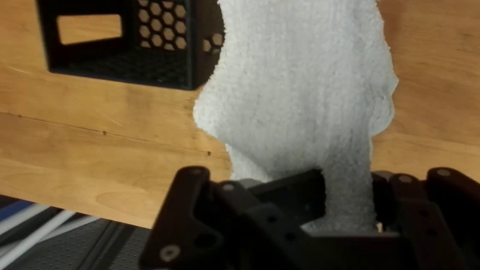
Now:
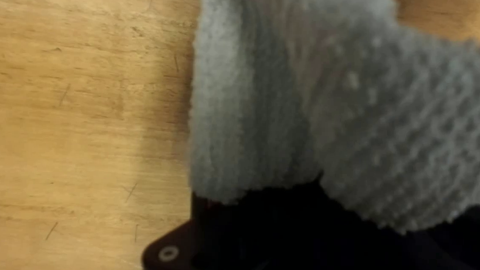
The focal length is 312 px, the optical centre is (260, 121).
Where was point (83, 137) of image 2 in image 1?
[74, 29]
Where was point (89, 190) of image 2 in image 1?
hidden
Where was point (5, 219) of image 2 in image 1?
[45, 79]
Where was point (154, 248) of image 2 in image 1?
on the gripper
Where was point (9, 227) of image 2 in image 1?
[47, 85]
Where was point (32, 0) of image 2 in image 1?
out of view
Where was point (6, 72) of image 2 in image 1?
out of view
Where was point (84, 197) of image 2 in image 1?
hidden
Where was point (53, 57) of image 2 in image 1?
out of view
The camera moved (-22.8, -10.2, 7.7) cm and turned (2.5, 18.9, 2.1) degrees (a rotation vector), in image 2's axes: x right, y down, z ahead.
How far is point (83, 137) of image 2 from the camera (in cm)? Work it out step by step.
Same point in image 1: (74, 29)
Lens distortion: small
Without the rotation = (74, 29) rotated by (-2.5, -18.9, -2.1) degrees = (-108, 28)
Parallax in x = -108 - 83 = -191 px
Pixels from centre = -108 - 260 = -368 px
Depth = (focal length · move right - pixels from centre · move ahead) / parallax = (312 · (-22.8) - (-368) · 7.7) / (-191) = (-7113.6 - (-2833.6)) / (-191) = -4280 / (-191) = 22.4 cm
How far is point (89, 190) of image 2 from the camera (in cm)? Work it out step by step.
Same point in image 1: hidden, so can't triangulate
Depth ≈ 23.9 cm
